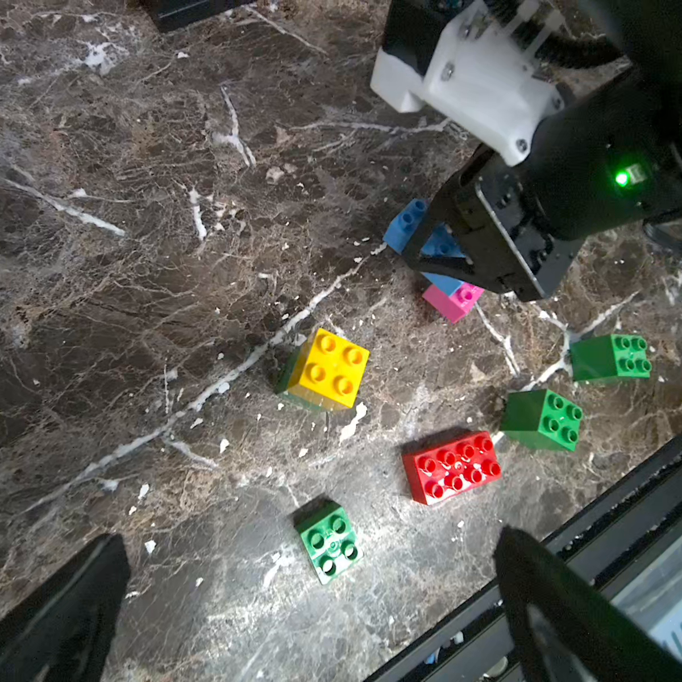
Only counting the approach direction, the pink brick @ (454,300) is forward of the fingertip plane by 20 centimetres.
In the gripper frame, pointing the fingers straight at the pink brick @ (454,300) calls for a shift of 11 centimetres to the right and 2 centimetres down.
